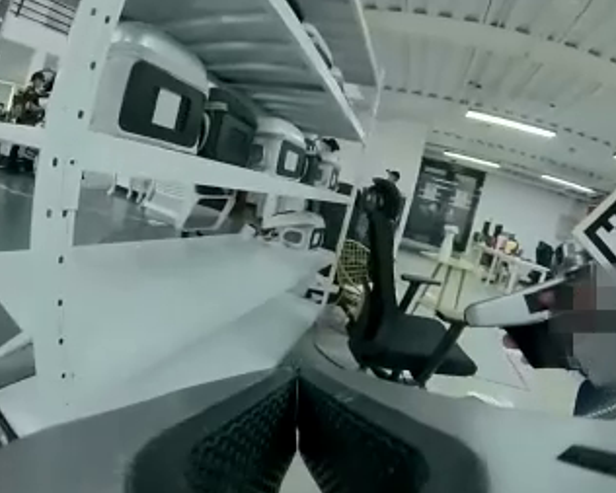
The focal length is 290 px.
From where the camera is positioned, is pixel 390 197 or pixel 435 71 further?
pixel 435 71

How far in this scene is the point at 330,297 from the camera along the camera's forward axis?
8.099 ft

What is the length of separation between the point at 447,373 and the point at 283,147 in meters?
1.22

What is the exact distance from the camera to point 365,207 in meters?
1.31

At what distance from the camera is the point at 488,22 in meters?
2.07

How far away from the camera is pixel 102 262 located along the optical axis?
2.698ft

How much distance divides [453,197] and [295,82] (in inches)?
192.25

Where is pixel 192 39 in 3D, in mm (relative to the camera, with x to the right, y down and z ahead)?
(-401, -719, 847)

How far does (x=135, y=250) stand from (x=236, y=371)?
26.81 inches

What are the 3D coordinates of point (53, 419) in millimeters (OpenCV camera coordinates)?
(-386, 276, 332)

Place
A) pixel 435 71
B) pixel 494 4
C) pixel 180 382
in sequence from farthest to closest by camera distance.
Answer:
pixel 435 71, pixel 494 4, pixel 180 382

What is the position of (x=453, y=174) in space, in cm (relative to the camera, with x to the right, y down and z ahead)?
(269.4, -130.8, 507.6)

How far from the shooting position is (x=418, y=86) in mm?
3965

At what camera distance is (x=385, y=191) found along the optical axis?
123.4 centimetres

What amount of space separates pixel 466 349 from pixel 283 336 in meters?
1.83

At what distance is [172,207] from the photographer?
1702 mm

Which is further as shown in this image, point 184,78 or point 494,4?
point 494,4

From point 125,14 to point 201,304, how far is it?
0.94 meters

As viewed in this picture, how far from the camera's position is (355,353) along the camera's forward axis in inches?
52.25

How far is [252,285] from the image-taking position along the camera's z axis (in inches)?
41.25

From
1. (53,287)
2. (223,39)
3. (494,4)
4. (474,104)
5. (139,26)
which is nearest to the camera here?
(53,287)

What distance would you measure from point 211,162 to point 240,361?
1078mm

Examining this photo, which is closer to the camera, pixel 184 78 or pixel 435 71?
pixel 184 78
